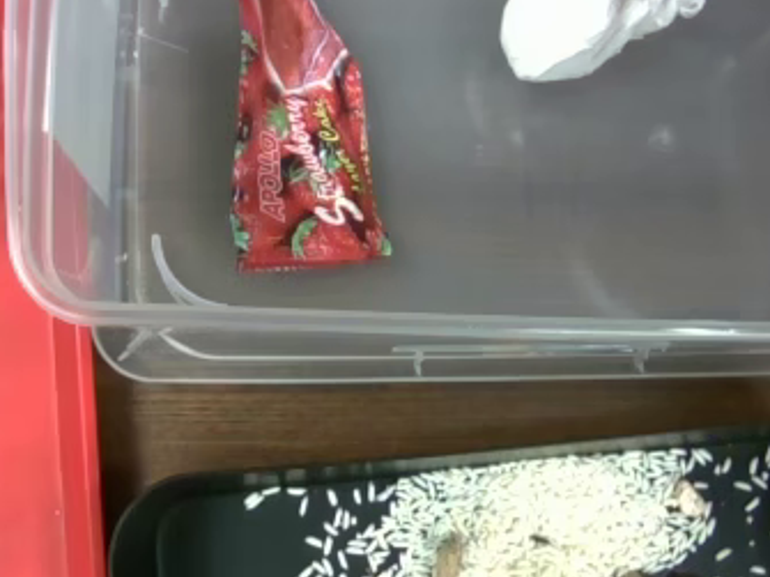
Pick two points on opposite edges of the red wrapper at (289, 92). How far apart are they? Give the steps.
Physical size ≈ 4.6 cm
Endpoints: (241, 100), (361, 81)
Apparent size = √((361 - 241)² + (100 - 81)²) = 121 px
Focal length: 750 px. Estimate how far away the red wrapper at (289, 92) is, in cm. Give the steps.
Distance = focal length × physical size / apparent size = 750 × 4.6 / 121 = 28.5 cm
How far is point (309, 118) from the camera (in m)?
0.27
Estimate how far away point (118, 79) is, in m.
0.27
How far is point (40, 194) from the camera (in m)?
0.18
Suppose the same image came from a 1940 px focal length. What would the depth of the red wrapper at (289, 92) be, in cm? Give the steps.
Distance = focal length × physical size / apparent size = 1940 × 4.6 / 121 = 73.8 cm
